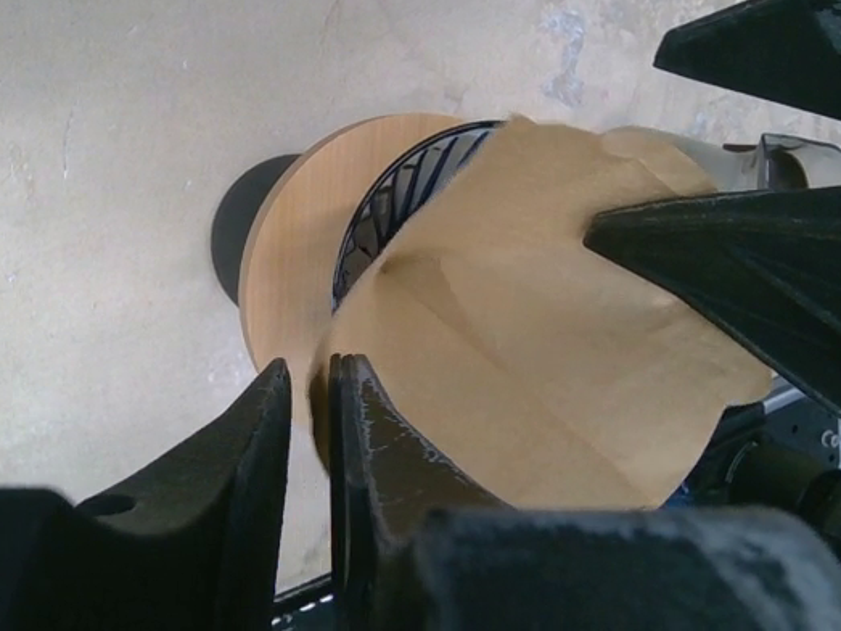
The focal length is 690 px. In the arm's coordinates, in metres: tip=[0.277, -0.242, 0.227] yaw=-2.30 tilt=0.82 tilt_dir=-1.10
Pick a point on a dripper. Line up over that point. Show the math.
Dripper: pixel (303, 247)
Going straight down, the gripper lands at: (245, 307)
Gap right in the picture ≈ 0.018 m
Gap up in the picture ≈ 0.019 m
Picture right, in the arm's axes = (cos(yaw), sin(yaw)) = (cos(-2.30), sin(-2.30)) = (-0.666, -0.746)
Picture up, in the arm's axes = (-sin(yaw), cos(yaw)) = (0.746, -0.666)
Move = gap right × picture right + gap up × picture up = 0.018 × (-0.666, -0.746) + 0.019 × (0.746, -0.666) = (0.002, -0.026) m
Target = tip + move = (0.277, -0.242) + (0.002, -0.026) = (0.279, -0.268) m
Length of the move = √(0.002² + (-0.026)²) = 0.026 m
Lined up before the move (within 0.02 m)? 0.026 ≥ 0.02, so no
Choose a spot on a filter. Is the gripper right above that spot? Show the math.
Filter: pixel (533, 325)
Going straight down, the gripper lands at: (245, 307)
Gap right in the picture ≈ 0.061 m
Gap up in the picture ≈ 0.002 m
Picture right, in the arm's axes = (cos(yaw), sin(yaw)) = (cos(-2.30), sin(-2.30)) = (-0.666, -0.746)
Picture up, in the arm's axes = (-sin(yaw), cos(yaw)) = (0.746, -0.666)
Move = gap right × picture right + gap up × picture up = 0.061 × (-0.666, -0.746) + 0.002 × (0.746, -0.666) = (-0.039, -0.047) m
Target = tip + move = (0.277, -0.242) + (-0.039, -0.047) = (0.238, -0.289) m
Length of the move = √((-0.039)² + (-0.047)²) = 0.061 m
Lined up (within 0.02 m)? 0.061 ≥ 0.02, so no
